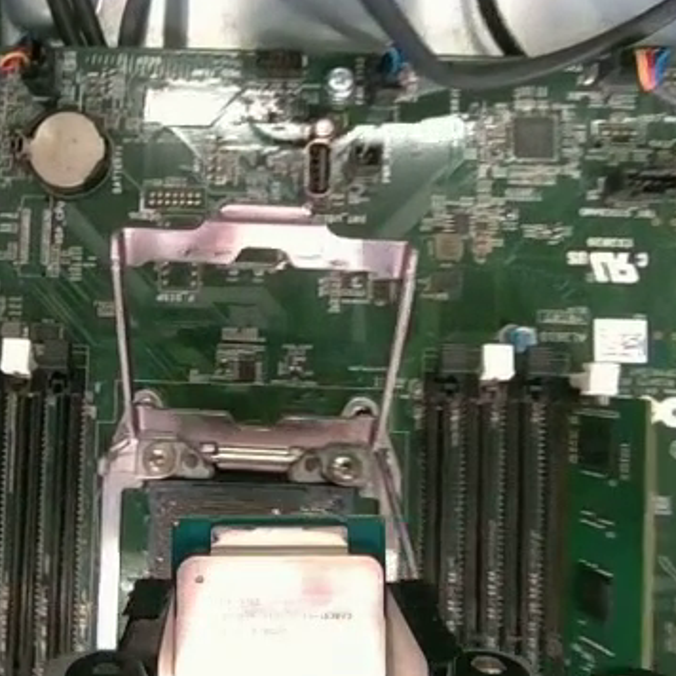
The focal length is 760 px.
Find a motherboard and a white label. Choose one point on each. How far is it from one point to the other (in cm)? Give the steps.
Motherboard: pixel (526, 323), depth ≈ 19.5 cm
White label: pixel (618, 338), depth ≈ 19.4 cm
Gap in the image plane ≈ 2.4 cm
Depth gap = 19.5 - 19.4 = 0.1 cm
Straight-line distance = √(gap in the image plane² + depth gap²) = √(2.4² + 0.1²) = 2.4 cm
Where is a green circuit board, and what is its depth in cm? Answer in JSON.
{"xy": [576, 219], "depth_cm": 19.6}
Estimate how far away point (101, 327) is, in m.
0.197
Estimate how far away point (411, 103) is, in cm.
20.0
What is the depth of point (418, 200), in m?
0.198
